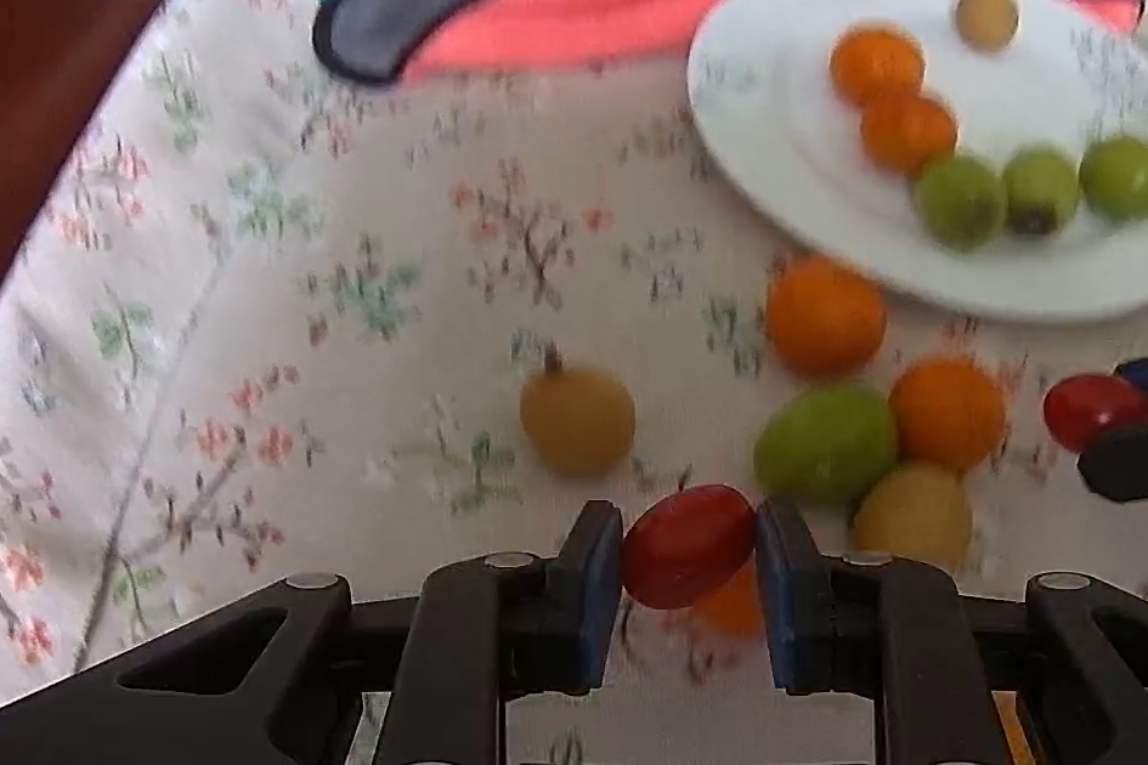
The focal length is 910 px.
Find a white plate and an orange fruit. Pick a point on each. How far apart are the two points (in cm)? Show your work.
White plate: pixel (1069, 85), depth ≈ 34.5 cm
Orange fruit: pixel (948, 408), depth ≈ 21.8 cm
Difference across the image ≈ 14.8 cm
Depth difference = 34.5 - 21.8 = 12.7 cm
Straight-line distance = sqrt(difference across the image^2 + depth difference^2) = sqrt(14.8^2 + 12.7^2) = 19.5 cm
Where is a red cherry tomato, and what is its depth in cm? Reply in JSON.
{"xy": [1090, 403], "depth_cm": 19.4}
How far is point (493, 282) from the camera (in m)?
0.264
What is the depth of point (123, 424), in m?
0.217
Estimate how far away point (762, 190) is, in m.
0.278
